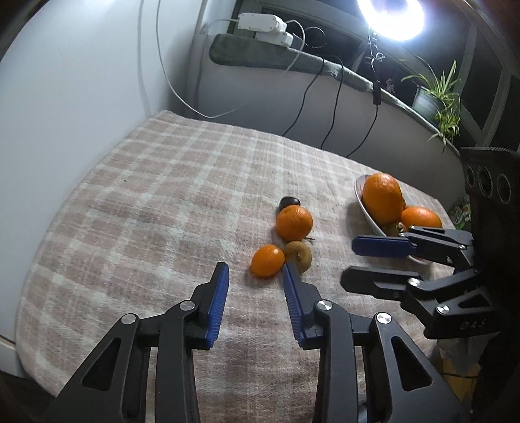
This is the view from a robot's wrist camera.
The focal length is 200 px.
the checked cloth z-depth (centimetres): 19
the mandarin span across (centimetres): 4
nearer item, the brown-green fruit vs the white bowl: brown-green fruit
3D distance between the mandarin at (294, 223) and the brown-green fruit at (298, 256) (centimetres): 3
